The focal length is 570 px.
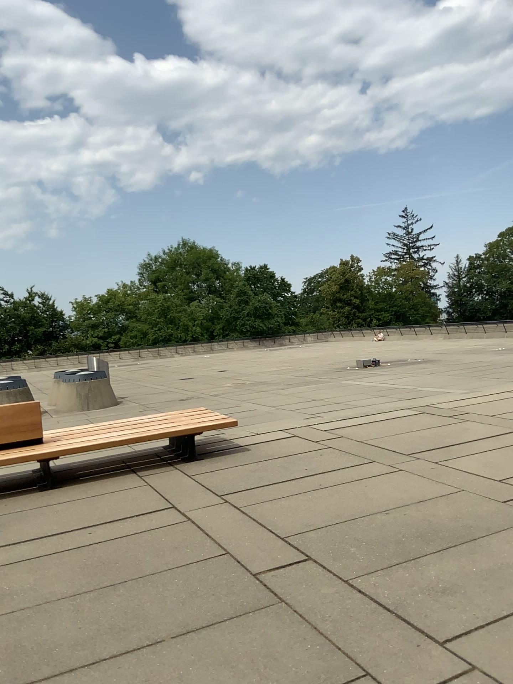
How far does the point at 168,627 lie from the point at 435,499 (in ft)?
7.93

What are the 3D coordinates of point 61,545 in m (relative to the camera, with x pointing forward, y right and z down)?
(4.09, -1.41, 1.48)

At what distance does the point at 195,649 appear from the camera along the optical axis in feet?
8.70

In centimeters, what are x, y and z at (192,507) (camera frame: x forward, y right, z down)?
(464, -53, 137)

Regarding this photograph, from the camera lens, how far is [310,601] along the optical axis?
118 inches

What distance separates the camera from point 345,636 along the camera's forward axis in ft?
8.76

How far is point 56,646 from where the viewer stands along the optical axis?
2.75 meters

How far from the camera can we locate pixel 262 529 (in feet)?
13.3

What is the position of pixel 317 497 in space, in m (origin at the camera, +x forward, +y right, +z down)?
(4.64, 0.49, 1.28)

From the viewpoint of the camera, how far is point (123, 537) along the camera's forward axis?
4.13 m

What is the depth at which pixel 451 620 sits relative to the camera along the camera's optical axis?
2734mm

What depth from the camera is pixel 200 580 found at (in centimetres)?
333

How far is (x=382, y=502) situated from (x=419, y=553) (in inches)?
36.8

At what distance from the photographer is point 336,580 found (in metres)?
3.22
